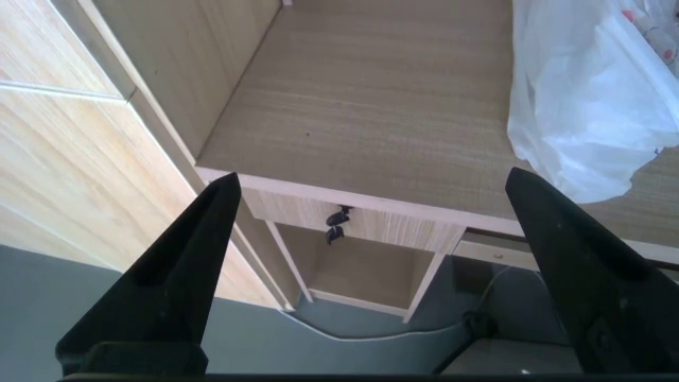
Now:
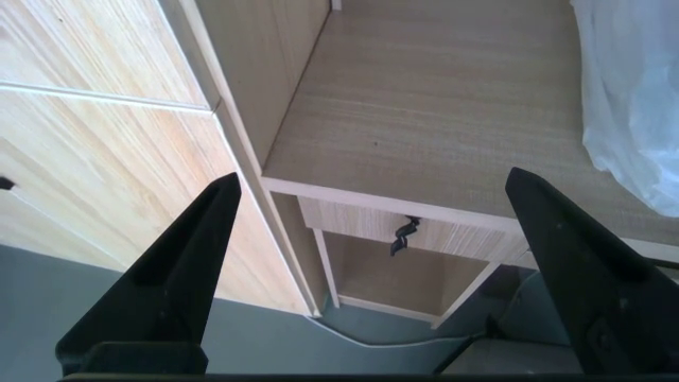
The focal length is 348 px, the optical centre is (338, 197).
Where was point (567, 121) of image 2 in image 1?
[497, 112]
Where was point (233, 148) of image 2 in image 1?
[158, 137]
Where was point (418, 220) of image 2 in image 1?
[349, 209]
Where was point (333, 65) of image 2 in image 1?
[277, 59]
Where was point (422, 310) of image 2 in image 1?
[390, 304]
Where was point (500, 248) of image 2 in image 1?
[435, 238]
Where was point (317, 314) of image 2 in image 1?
[290, 308]
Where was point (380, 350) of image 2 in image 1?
[351, 344]
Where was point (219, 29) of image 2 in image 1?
[123, 21]
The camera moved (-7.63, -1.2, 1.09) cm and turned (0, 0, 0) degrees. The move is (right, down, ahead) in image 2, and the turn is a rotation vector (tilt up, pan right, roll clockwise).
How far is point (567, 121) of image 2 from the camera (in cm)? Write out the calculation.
In image 1: (497, 112)
Lens distortion: small
Without the rotation = (497, 112) rotated by (0, 0, 0) degrees = (497, 112)
Shift in x = 497 − 567 = -70 px
Pixels from centre = 497 − 338 = 159 px
Depth = (focal length × move right − pixels from centre × move ahead) / shift = (348 × (-7.63) − 159 × 1.09) / (-70) = (-2655.24 − 173.31) / (-70) = -2828.55 / (-70) = 40.4 cm
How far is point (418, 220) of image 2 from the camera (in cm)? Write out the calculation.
In image 1: (349, 209)
Lens distortion: small
Without the rotation = (349, 209) rotated by (0, 0, 0) degrees = (349, 209)
Shift in x = 349 − 418 = -69 px
Pixels from centre = 349 − 338 = 11 px
Depth = (focal length × move right − pixels from centre × move ahead) / shift = (348 × (-7.63) − 11 × 1.09) / (-69) = (-2655.24 − 11.99) / (-69) = -2667.23 / (-69) = 38.7 cm
